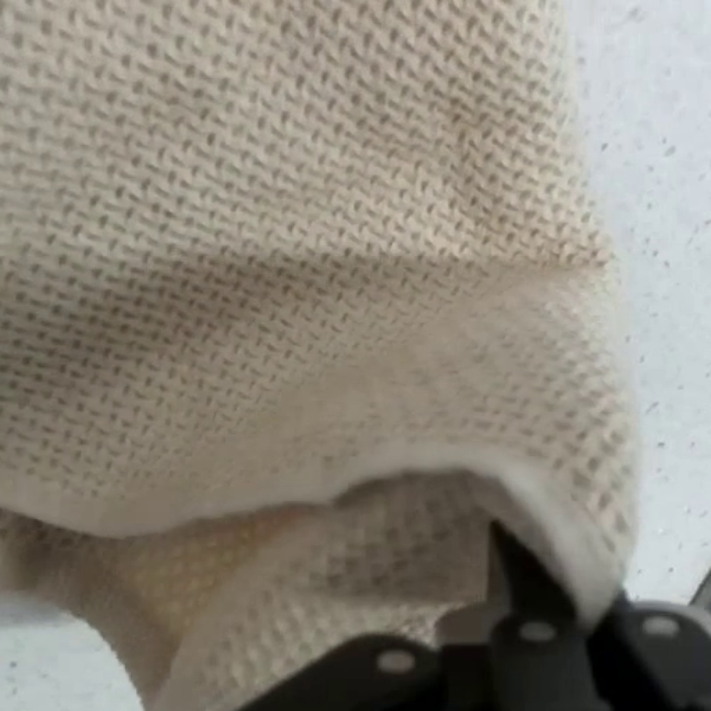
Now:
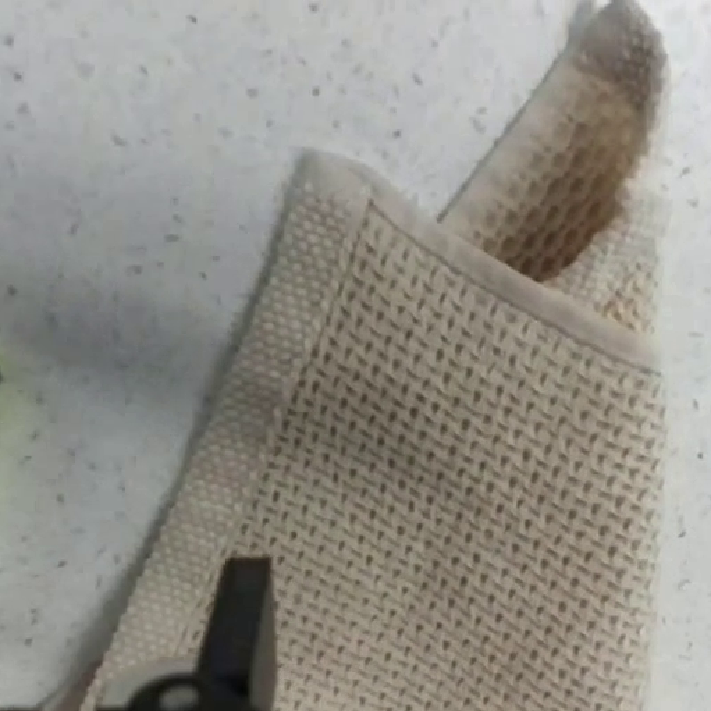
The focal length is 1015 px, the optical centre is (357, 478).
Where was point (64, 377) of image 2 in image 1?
out of view
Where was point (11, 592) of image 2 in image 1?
out of view
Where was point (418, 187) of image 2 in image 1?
out of view
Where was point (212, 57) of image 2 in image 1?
out of view
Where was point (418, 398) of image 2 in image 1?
out of view
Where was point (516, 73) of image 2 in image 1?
out of view
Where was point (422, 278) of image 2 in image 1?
out of view
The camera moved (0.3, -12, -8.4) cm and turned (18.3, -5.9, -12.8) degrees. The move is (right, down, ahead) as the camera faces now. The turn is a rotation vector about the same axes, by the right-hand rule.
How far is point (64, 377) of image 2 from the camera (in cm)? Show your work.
In image 1: out of view, so can't triangulate
Depth by eye ≈ 24.6 cm
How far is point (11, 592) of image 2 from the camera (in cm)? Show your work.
In image 1: out of view, so can't triangulate
Depth by eye ≈ 26.9 cm
